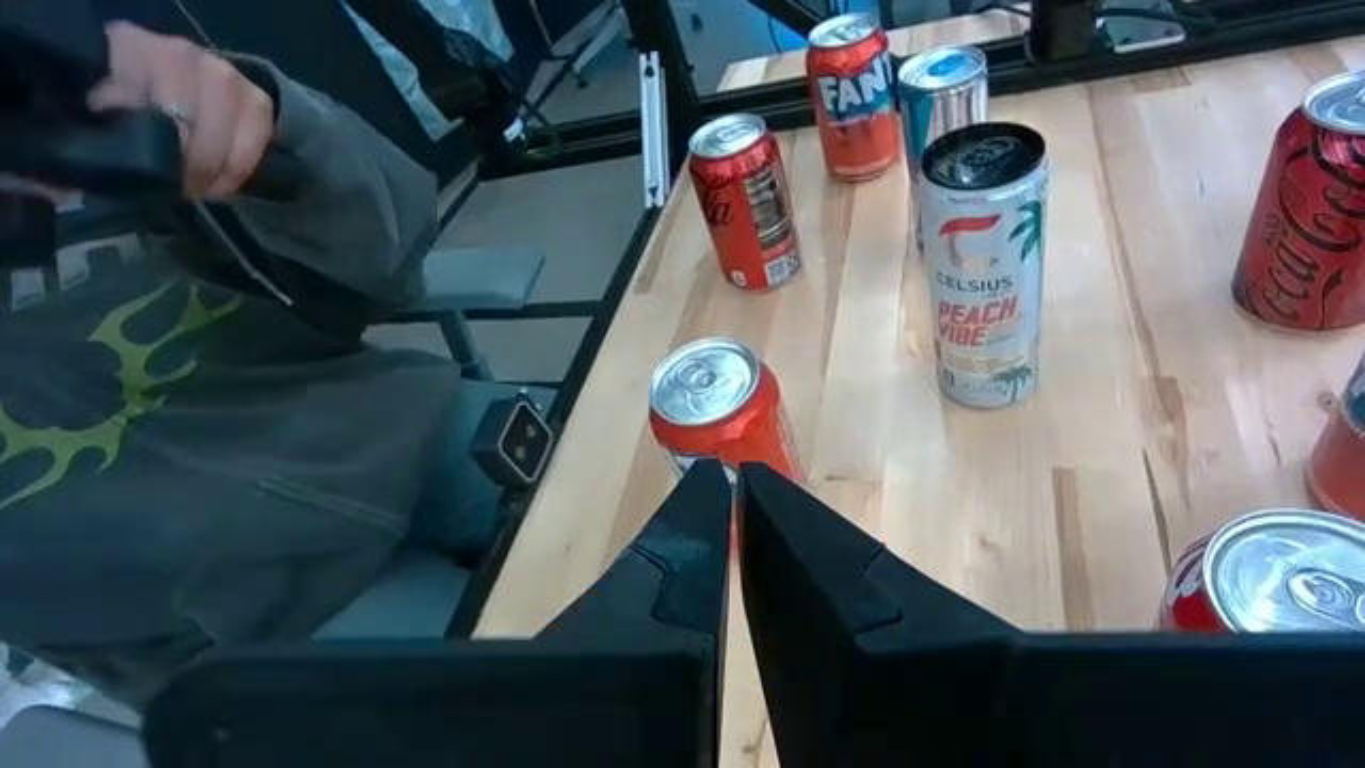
Need to know how long the silver canned beverage located at (984, 184) is before moving on. (in inches) Just the number.

6.2

Please compare the silver canned beverage located at (984, 184) and the silver can located at (1287, 553) and say which is nearer to the camera.

silver can

Checking: how far is the red cola can located at (1302, 267) from my camera right now? (in inches) Just the number.

13.8

